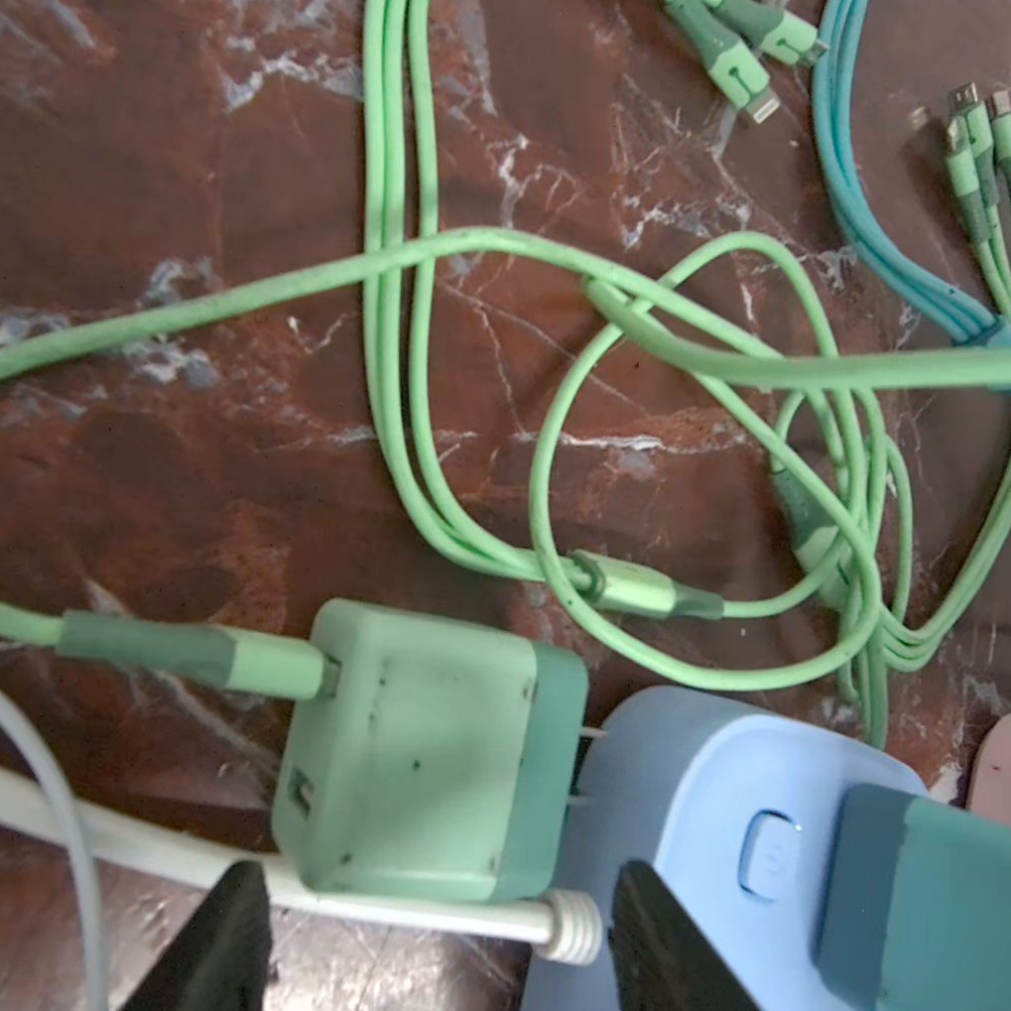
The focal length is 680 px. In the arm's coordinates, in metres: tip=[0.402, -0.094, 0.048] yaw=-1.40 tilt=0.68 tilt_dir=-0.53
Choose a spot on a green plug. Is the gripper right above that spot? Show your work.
Green plug: pixel (421, 750)
Where the gripper would land: (398, 867)
Gap right in the picture ≈ 0.004 m
Gap up in the picture ≈ 0.017 m
Picture right, in the arm's axes = (cos(yaw), sin(yaw)) = (cos(-1.40), sin(-1.40)) = (0.170, -0.985)
Picture up, in the arm's axes = (-sin(yaw), cos(yaw)) = (0.985, 0.170)
Move = gap right · picture right + gap up · picture up = 0.004 · (0.170, -0.985) + 0.017 · (0.985, 0.170) = (0.017, -0.001) m
Goal = tip + move = (0.402, -0.094) + (0.017, -0.001) = (0.419, -0.095) m
Length of the move = √(0.017² + (-0.001)²) = 0.017 m
Lined up (within 0.02 m)? 0.017 < 0.02, so yes
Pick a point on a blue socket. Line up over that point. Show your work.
Blue socket: pixel (714, 783)
Where the gripper would land: (398, 867)
Gap right in the picture ≈ 0.064 m
Gap up in the picture ≈ 0.003 m
Picture right, in the arm's axes = (cos(yaw), sin(yaw)) = (cos(-1.40), sin(-1.40)) = (0.170, -0.985)
Picture up, in the arm's axes = (-sin(yaw), cos(yaw)) = (0.985, 0.170)
Move = gap right · picture right + gap up · picture up = 0.064 · (0.170, -0.985) + 0.003 · (0.985, 0.170) = (0.014, -0.063) m
Goal = tip + move = (0.402, -0.094) + (0.014, -0.063) = (0.416, -0.157) m
Length of the move = √(0.014² + (-0.063)²) = 0.065 m
Already lined up (within 0.02 m)? 0.065 ≥ 0.02, so no
